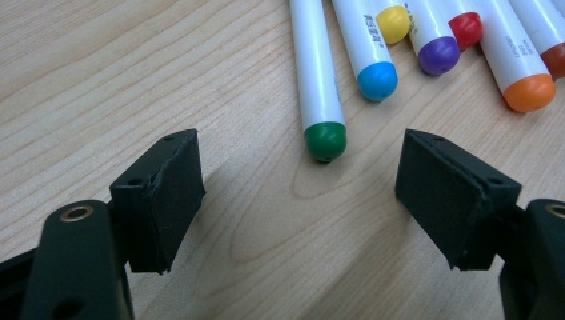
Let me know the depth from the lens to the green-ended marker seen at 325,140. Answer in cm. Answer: 9.7cm
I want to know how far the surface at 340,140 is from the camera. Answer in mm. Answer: 97mm
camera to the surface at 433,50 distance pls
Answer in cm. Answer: 11.6cm
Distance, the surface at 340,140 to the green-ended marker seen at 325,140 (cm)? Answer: 0.5cm
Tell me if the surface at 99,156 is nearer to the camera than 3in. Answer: No
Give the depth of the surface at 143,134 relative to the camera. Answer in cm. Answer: 11.2cm
